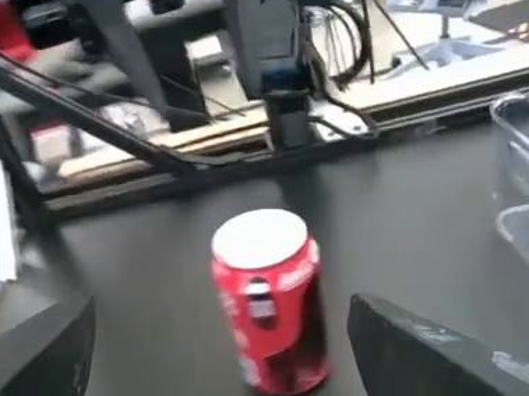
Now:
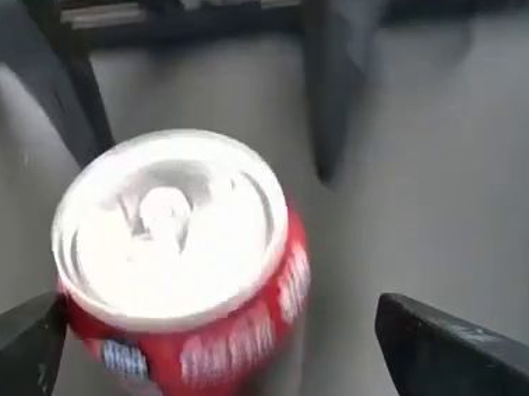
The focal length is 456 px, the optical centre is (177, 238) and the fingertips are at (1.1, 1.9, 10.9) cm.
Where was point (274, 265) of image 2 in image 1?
[302, 245]
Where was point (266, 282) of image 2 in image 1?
[299, 250]
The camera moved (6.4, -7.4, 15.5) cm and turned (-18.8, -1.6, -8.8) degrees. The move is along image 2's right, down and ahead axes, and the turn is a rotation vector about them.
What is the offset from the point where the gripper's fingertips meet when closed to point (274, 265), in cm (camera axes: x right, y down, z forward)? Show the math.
In image 1: (302, 245)
Lens distortion: small
Without the rotation = (302, 245) rotated by (18.8, 1.6, 8.8) degrees = (331, 112)
Shift in y = 112 − 265 = -153 px
Pixels from centre = 112 − 238 = -126 px
Depth = (focal length × move down − pixels from centre × move ahead) / shift = (456 × (-7.4) − (-126) × 15.5) / (-153) = (-3374.4 − (-1953)) / (-153) = -1421.4 / (-153) = 9.3 cm
Right of the camera = (x − centre x) × depth / focal length = (274 − 177) × 9.3 / 456 = 2.0 cm
Down from the camera = (y − centre y) × depth / focal length = (265 − 238) × 9.3 / 456 = 0.6 cm
Offset = (right, down, depth) − fingertips = (2.0, 0.6, 9.3) − (1.1, 1.9, 10.9) = (0.9, -1.3, -1.6) cm
Between the fingers? maybe
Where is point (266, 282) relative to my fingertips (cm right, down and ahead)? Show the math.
In image 1: (299, 250)
Lens distortion: small
Without the rotation = (299, 250) rotated by (18.8, 1.6, 8.8) degrees = (326, 117)
Shift in y = 117 − 282 = -165 px
Pixels from centre = 117 − 238 = -121 px
Depth = (focal length × move down − pixels from centre × move ahead) / shift = (456 × (-7.4) − (-121) × 15.5) / (-165) = (-3374.4 − (-1875.5)) / (-165) = -1498.9 / (-165) = 9.1 cm
Right of the camera = (x − centre x) × depth / focal length = (266 − 177) × 9.1 / 456 = 1.8 cm
Down from the camera = (y − centre y) × depth / focal length = (282 − 238) × 9.1 / 456 = 0.9 cm
Offset = (right, down, depth) − fingertips = (1.8, 0.9, 9.1) − (1.1, 1.9, 10.9) = (0.7, -1.0, -1.8) cm
Between the fingers? maybe
